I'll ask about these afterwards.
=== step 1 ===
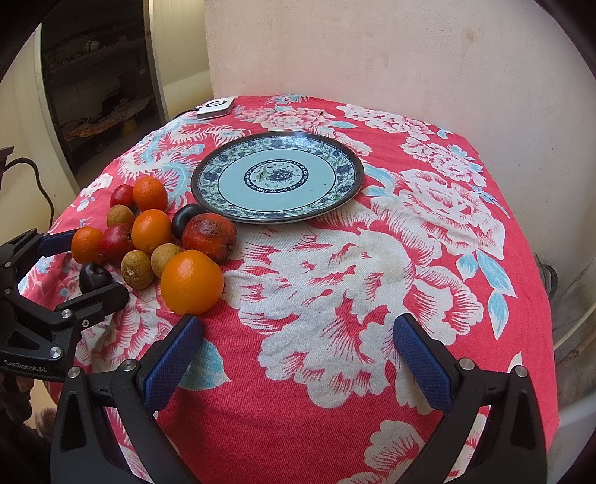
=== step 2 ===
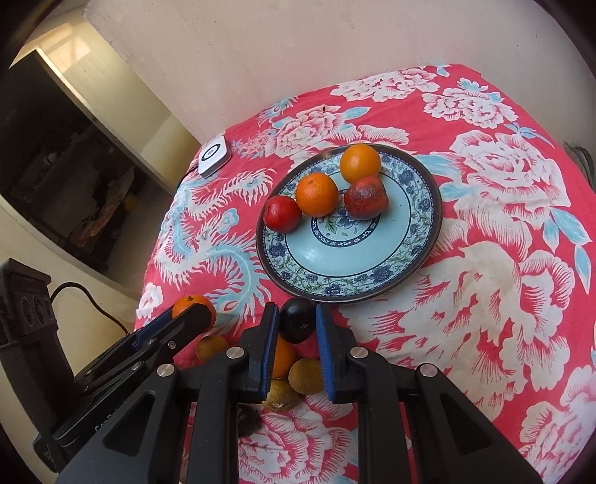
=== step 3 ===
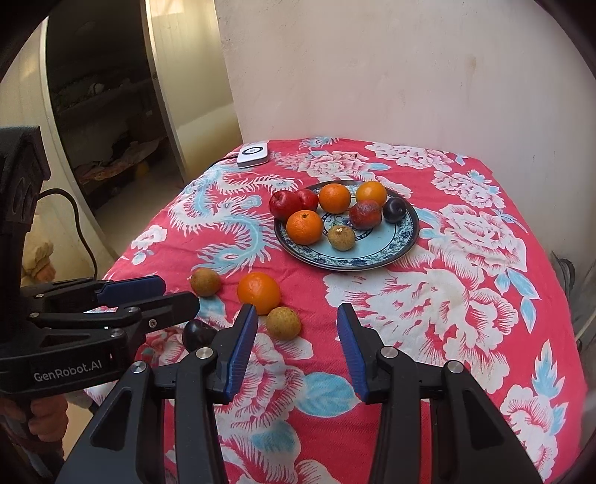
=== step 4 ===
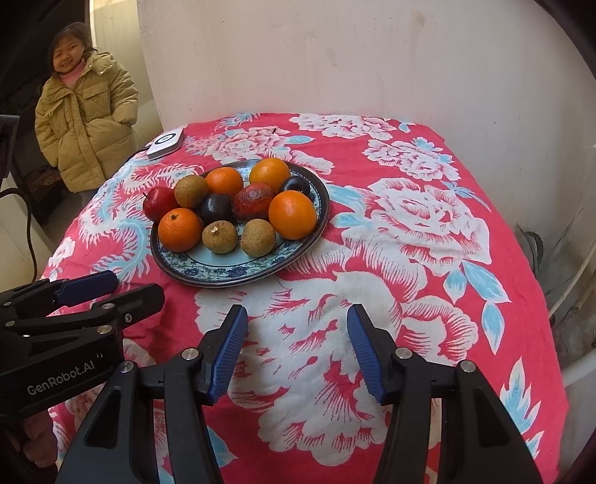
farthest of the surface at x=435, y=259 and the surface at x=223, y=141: surface at x=223, y=141
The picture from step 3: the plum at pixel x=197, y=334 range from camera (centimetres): 14
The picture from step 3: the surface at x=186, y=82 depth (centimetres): 110
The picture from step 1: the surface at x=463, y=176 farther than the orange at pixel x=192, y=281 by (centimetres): 12
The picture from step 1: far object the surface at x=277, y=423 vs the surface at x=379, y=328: surface at x=379, y=328
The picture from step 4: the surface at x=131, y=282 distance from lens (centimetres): 15
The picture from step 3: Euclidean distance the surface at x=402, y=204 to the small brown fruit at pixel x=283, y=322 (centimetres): 17
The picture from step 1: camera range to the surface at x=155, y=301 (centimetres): 12
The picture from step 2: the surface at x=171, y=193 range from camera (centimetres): 136
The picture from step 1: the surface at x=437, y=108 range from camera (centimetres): 31
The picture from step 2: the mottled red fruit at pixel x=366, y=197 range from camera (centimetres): 15
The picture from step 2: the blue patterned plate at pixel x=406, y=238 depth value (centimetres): 14
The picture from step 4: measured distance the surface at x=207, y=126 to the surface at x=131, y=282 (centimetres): 34
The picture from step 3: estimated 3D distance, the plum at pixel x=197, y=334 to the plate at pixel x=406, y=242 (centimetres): 19
